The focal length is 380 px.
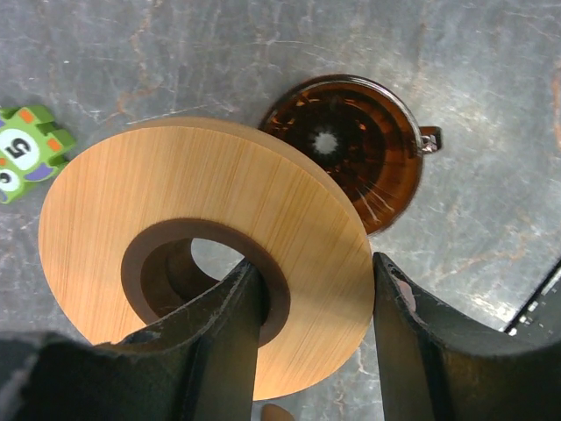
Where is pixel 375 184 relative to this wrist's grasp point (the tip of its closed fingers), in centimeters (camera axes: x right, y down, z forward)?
(5.2, -3.7, 11.2)

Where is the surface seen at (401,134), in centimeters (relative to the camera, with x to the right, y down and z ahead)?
(7.5, -4.7, 22.8)

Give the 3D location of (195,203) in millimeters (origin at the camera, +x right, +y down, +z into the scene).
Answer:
(-26, -2, 122)

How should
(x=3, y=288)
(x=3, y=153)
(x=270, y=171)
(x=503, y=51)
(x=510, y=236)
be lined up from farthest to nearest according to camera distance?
(x=3, y=288) > (x=510, y=236) > (x=3, y=153) > (x=503, y=51) > (x=270, y=171)

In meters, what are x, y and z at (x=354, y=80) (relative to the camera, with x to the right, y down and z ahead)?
(0.042, -0.073, 0.210)

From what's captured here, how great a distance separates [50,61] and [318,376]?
0.944ft

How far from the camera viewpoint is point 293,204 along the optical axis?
117 mm

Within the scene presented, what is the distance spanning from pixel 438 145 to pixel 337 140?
9.0cm

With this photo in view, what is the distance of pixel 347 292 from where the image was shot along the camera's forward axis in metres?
0.129

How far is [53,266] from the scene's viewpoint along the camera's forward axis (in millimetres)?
145

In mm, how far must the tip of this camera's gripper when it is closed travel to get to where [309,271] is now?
22

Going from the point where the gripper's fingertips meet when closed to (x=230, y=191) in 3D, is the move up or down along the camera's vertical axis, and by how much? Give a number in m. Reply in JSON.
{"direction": "up", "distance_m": 0.025}

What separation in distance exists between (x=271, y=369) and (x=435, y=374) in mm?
102

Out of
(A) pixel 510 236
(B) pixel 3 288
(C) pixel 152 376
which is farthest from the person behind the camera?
(B) pixel 3 288

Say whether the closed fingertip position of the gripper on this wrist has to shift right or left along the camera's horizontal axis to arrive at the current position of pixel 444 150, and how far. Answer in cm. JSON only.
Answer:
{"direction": "right", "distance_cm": 12.2}

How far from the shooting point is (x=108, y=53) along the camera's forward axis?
28.9 centimetres

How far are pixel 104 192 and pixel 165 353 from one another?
84 millimetres

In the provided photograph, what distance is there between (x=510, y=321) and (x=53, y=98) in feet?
1.472

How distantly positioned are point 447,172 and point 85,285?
0.899ft

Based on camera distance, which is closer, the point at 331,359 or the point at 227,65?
the point at 331,359

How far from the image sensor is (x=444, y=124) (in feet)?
0.971

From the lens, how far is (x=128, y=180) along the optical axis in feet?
0.401

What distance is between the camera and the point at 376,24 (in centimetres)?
27.4

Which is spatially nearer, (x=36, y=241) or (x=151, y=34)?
(x=151, y=34)

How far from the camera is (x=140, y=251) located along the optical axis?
13.4cm

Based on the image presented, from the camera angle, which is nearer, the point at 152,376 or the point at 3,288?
the point at 152,376

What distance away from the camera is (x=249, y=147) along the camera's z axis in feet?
0.362
